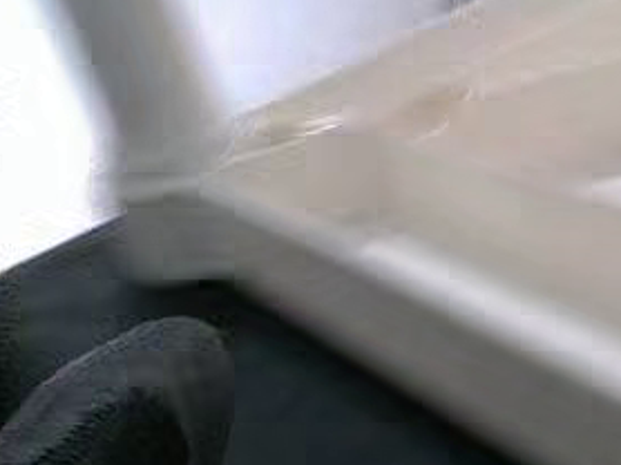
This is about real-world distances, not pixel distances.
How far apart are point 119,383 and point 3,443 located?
1.1 centimetres

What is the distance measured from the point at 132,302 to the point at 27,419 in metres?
0.261

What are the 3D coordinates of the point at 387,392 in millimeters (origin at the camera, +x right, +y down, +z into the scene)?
(22, 45, 252)

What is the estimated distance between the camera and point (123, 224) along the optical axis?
0.332 meters

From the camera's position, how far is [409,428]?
0.238 m

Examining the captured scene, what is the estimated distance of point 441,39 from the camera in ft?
1.200

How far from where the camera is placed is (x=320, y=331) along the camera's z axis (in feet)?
0.925

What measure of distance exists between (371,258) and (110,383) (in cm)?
17.6

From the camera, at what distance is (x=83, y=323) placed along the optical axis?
332mm

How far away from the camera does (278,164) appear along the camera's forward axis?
307 mm

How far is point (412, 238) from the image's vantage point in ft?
0.964

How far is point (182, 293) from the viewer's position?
1.075 feet

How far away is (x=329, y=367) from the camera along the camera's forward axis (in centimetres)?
27.0

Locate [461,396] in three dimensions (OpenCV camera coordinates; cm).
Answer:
(3.9, 4.2, 22.9)

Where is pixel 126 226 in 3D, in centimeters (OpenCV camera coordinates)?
(-6.3, -0.2, 33.1)
